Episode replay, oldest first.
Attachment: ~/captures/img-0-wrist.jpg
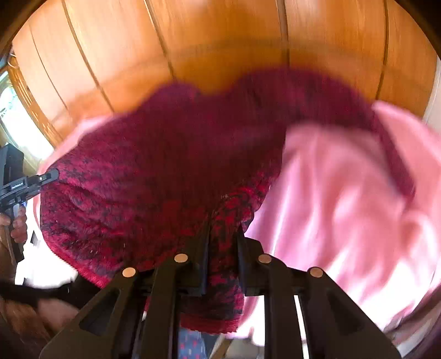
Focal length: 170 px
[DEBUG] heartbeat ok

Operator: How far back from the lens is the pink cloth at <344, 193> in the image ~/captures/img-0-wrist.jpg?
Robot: I'd estimate 8.1 inches.
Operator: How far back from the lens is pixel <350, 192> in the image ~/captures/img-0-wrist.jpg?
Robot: About 8.1 inches.
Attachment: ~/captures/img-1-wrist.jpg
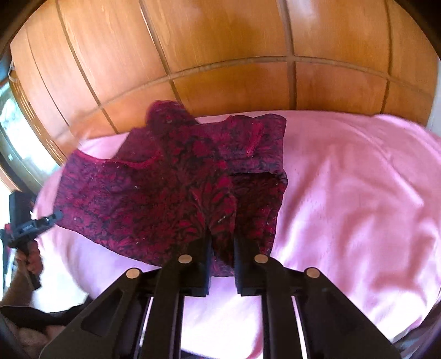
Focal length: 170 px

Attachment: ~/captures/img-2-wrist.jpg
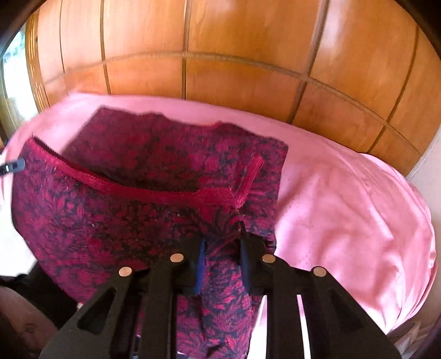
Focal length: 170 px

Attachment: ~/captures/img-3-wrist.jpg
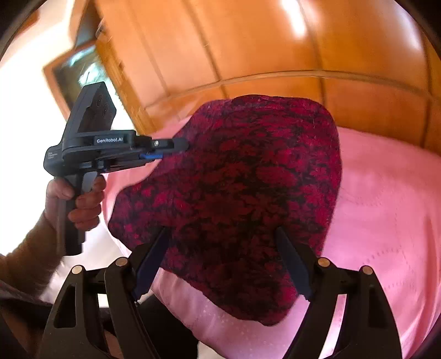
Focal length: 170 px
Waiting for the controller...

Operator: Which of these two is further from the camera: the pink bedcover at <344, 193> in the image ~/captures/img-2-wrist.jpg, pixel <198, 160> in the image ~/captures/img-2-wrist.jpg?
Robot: It's the pink bedcover at <344, 193> in the image ~/captures/img-2-wrist.jpg.
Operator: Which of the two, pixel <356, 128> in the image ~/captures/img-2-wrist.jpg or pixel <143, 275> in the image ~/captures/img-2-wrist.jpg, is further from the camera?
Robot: Pixel <356, 128> in the image ~/captures/img-2-wrist.jpg is more distant.
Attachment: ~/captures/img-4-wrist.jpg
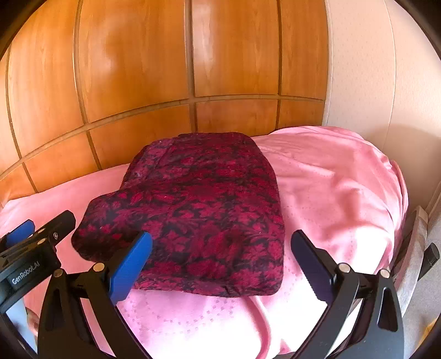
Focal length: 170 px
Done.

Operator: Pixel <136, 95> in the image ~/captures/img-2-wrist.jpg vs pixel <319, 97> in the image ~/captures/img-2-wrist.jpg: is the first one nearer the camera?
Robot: Nope
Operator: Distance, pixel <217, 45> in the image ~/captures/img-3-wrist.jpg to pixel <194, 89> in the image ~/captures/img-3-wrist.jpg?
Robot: Roughly 10.6 inches.
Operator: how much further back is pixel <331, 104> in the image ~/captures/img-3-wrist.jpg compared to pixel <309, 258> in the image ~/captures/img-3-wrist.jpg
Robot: That's about 14.0 inches.
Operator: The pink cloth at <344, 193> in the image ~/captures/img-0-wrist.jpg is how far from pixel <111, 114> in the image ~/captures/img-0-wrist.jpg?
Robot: roughly 35.7 inches
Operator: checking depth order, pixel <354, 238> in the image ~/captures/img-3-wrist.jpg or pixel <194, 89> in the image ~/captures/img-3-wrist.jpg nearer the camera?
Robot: Pixel <354, 238> in the image ~/captures/img-3-wrist.jpg is closer.
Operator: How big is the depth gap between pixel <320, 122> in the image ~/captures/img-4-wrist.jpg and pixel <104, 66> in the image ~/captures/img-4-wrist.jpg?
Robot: 20.7 inches.
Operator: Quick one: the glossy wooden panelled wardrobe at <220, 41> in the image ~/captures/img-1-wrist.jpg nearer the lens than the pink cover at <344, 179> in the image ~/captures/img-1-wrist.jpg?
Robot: Nope
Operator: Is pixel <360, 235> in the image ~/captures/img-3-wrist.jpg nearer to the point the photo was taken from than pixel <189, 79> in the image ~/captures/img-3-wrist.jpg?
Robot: Yep
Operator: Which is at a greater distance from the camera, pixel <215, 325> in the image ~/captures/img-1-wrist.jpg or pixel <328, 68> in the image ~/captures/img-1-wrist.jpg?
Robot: Pixel <328, 68> in the image ~/captures/img-1-wrist.jpg sits farther back.
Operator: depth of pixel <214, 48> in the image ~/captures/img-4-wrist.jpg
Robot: Its depth is about 20.3 inches.
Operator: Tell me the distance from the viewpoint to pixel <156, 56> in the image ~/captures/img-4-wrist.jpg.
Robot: I'd say 17.9 inches.
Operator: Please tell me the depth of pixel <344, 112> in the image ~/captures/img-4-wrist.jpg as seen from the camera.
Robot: About 27.5 inches.
